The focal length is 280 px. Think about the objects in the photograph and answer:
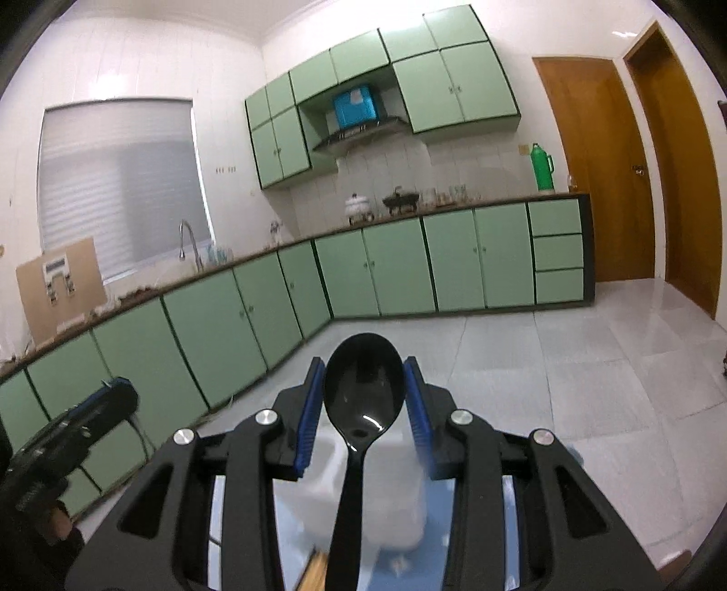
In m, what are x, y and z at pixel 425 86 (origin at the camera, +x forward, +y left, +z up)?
(1.523, -0.430, 1.492)

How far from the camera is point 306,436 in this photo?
0.074 meters

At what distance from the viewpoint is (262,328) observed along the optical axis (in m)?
1.715

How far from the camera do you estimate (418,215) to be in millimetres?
1834

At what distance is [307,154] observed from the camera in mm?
2134

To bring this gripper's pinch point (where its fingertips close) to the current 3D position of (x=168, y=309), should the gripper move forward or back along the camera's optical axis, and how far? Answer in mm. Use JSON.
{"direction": "forward", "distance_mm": 1045}

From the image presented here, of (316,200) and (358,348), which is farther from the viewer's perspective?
(316,200)

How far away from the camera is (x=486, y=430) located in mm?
68

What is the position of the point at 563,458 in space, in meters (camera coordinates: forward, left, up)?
(0.051, -0.054, -0.044)

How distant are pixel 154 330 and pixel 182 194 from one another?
1217mm

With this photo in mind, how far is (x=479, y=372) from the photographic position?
127.1 cm

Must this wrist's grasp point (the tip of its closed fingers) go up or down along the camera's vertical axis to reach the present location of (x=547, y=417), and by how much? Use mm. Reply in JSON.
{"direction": "down", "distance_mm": 433}

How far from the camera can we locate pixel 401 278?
6.751ft

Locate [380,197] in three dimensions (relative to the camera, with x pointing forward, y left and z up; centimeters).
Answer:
(245.1, -14.4, 90.9)

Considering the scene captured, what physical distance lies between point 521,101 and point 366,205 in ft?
5.457

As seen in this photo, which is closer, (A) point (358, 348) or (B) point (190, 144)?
(A) point (358, 348)

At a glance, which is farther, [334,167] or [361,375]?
[334,167]

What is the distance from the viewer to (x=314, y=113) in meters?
2.199

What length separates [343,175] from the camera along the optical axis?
99.42 inches

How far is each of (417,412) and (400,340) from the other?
70.04 inches

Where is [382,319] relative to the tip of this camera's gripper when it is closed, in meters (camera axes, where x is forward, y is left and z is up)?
(2.136, -0.145, -0.151)

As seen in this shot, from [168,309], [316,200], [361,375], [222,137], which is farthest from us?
[316,200]

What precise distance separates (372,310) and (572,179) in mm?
1864

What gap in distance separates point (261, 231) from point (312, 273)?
73.1 cm

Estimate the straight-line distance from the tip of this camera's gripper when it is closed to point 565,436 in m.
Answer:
1.039

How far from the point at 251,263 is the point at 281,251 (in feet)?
1.067

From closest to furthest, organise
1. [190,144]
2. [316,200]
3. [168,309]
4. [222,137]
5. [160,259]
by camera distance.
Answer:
[168,309], [160,259], [190,144], [222,137], [316,200]
